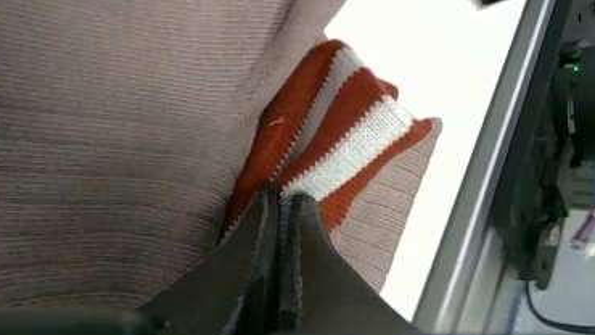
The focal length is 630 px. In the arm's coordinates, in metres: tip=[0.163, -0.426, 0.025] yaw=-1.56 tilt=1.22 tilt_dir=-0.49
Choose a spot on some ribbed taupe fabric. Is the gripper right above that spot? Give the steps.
Ribbed taupe fabric: at (45, 58)
Where the gripper would land: (245, 204)
Offset right in the image ≈ -0.056 m
Offset up in the image ≈ 0.028 m
Image right, in the arm's axes = (cos(yaw), sin(yaw)) = (cos(-1.56), sin(-1.56)) = (0.011, -1.000)
Image up, in the arm's axes = (-sin(yaw), cos(yaw)) = (1.000, 0.011)
Move = offset right × image right + offset up × image up = -0.056 × (0.011, -1.000) + 0.028 × (1.000, 0.011) = (0.027, 0.056) m
New position = tip + move = (0.163, -0.426) + (0.027, 0.056) = (0.190, -0.370) m
Distance to move = √(0.027² + 0.056²) = 0.062 m
Lined up (within 0.02 m)? 0.062 ≥ 0.02, so no
